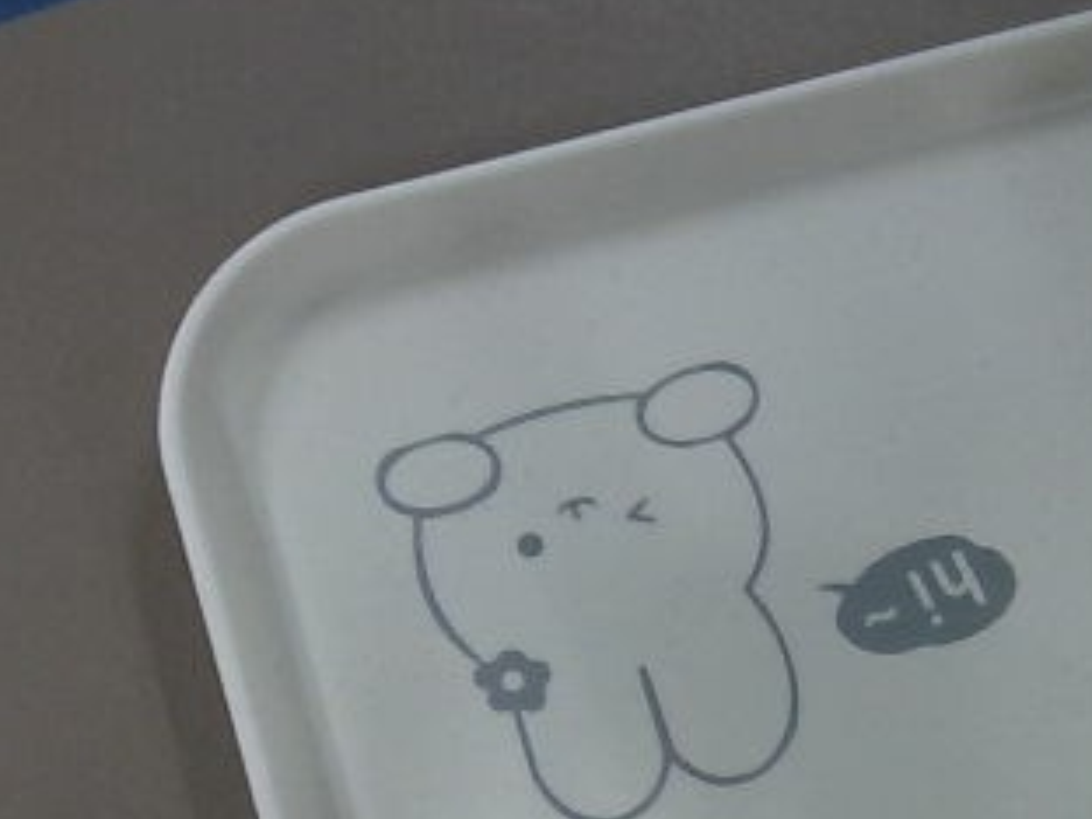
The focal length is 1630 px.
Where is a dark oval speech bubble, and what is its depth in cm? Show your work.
Location: (939, 589)
Edges: (842, 629), (1005, 564)
Span in the image = √((1005 - 842)² + (629 - 564)²) = 175 px
Actual span ≈ 2.7 cm
Distance = focal length · actual span / span in the image = 1630 · 2.7 / 175 = 25.1 cm
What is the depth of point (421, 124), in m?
0.257
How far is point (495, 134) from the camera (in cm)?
25.8
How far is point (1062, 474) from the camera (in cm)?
25.0
